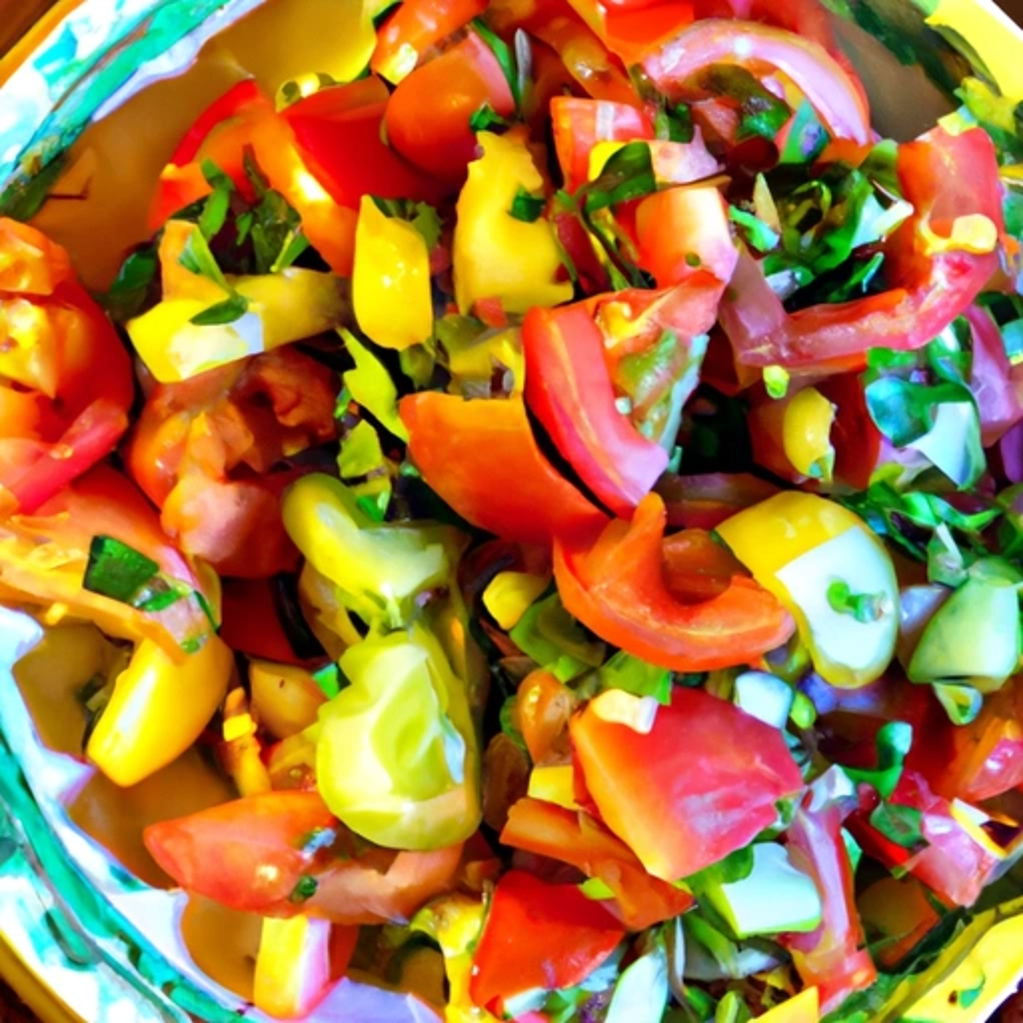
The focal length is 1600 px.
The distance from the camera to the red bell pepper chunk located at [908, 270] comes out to 26.8 centimetres.
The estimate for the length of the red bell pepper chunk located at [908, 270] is 5.2 centimetres.
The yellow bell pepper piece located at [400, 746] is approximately 2.7 centimetres in width.
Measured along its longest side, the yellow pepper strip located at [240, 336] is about 3.7 centimetres.
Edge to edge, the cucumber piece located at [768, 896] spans 1.5 centimetres.
